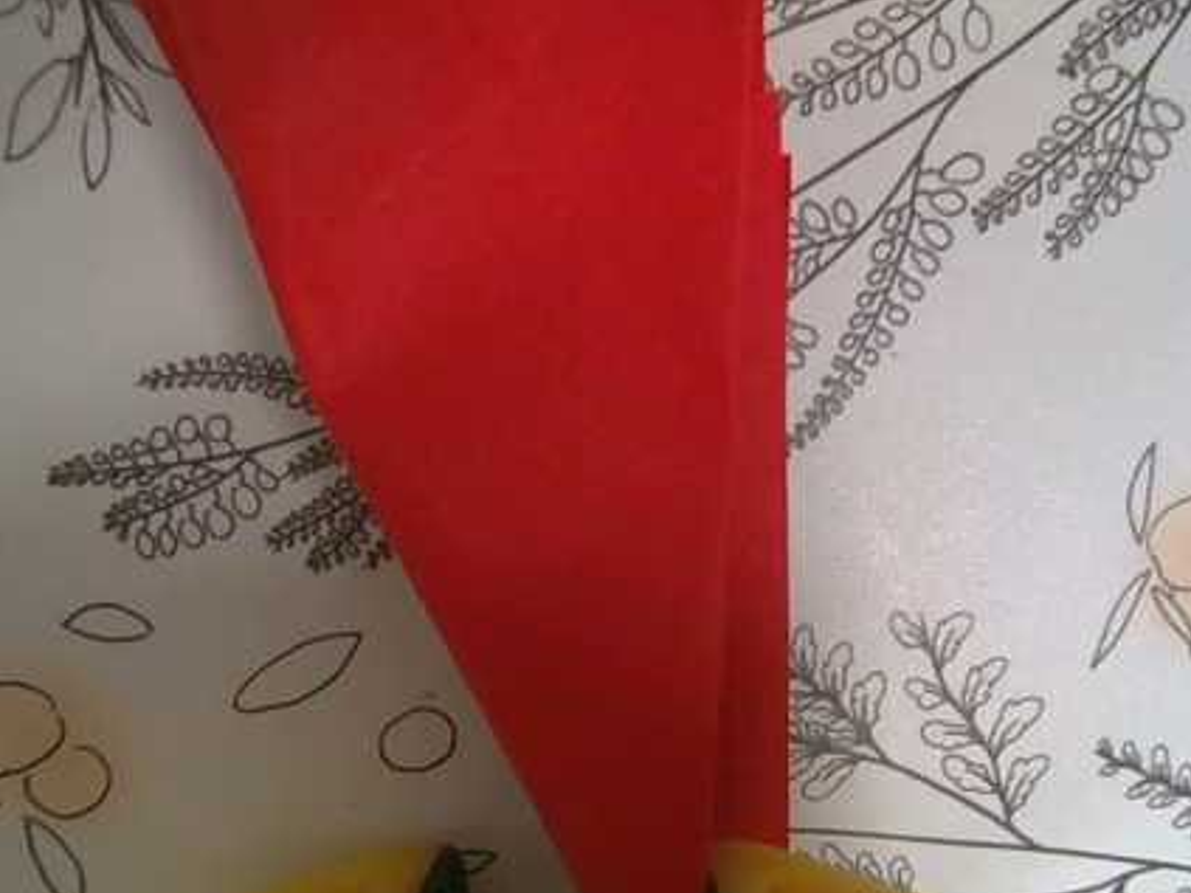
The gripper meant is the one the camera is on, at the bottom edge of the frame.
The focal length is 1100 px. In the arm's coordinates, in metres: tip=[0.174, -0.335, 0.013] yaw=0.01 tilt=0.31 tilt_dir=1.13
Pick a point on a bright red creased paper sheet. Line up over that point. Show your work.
Bright red creased paper sheet: pixel (460, 38)
Where the gripper would land: (568, 890)
Gap right in the image ≈ -0.007 m
Gap up in the image ≈ 0.068 m
Image right, in the arm's axes = (cos(yaw), sin(yaw)) = (cos(0.01), sin(0.01)) = (1.000, 0.010)
Image up, in the arm's axes = (-sin(yaw), cos(yaw)) = (-0.010, 1.000)
Move = gap right × image right + gap up × image up = -0.007 × (1.000, 0.010) + 0.068 × (-0.010, 1.000) = (-0.008, 0.068) m
Target = tip + move = (0.174, -0.335) + (-0.008, 0.068) = (0.166, -0.267) m
Length of the move = √((-0.008)² + 0.068²) = 0.068 m
Lined up before the move (within 0.02 m)? 0.068 ≥ 0.02, so no
